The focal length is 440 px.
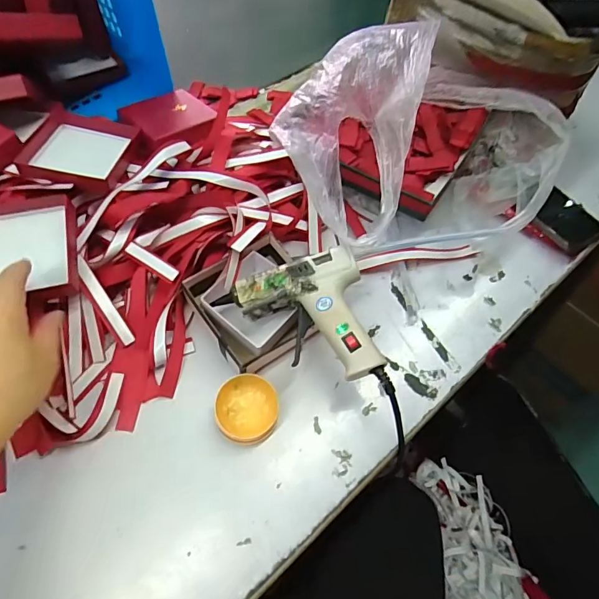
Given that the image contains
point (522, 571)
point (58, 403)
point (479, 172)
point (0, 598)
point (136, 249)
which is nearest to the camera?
point (0, 598)

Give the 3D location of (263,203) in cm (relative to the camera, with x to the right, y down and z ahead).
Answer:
(-3.7, -9.8, 44.7)

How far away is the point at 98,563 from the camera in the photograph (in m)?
0.323

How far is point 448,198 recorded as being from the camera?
471 millimetres

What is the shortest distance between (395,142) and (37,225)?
1.106 ft

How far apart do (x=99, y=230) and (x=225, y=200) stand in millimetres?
124

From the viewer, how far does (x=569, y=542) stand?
0.683 meters

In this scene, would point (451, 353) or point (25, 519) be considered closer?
point (25, 519)

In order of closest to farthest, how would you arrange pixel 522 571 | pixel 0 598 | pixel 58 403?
pixel 0 598, pixel 58 403, pixel 522 571

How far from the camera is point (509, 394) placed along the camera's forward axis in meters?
0.710

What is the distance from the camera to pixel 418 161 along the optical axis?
18.66 inches

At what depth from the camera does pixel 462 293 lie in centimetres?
45.2

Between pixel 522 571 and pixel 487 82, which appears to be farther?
pixel 522 571

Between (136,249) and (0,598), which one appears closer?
(0,598)

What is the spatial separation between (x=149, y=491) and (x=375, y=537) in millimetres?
313

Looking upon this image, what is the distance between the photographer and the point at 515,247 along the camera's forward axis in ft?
1.576

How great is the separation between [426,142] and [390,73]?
11.8cm

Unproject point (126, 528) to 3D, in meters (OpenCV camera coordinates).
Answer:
(-0.133, 0.176, 0.335)

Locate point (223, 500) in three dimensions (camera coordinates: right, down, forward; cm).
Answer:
(-6.0, 15.9, 34.6)

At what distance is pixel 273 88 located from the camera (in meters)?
0.595

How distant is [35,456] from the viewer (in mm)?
352

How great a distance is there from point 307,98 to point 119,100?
0.878 feet

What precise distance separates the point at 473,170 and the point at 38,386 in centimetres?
47.2
